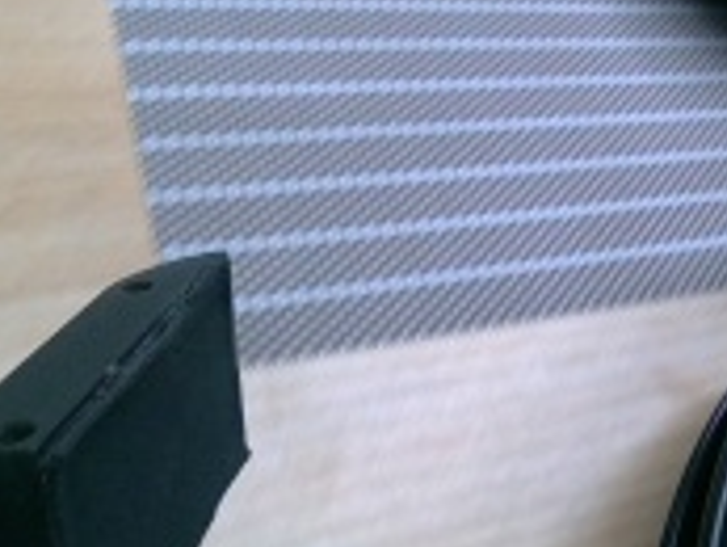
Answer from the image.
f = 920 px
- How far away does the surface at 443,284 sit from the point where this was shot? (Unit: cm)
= 19.1
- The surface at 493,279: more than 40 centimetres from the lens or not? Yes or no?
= no
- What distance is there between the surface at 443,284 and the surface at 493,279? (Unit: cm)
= 1.2
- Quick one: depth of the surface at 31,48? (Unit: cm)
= 19.8
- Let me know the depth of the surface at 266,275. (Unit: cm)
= 18.3
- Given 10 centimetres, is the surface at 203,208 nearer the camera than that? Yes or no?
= no
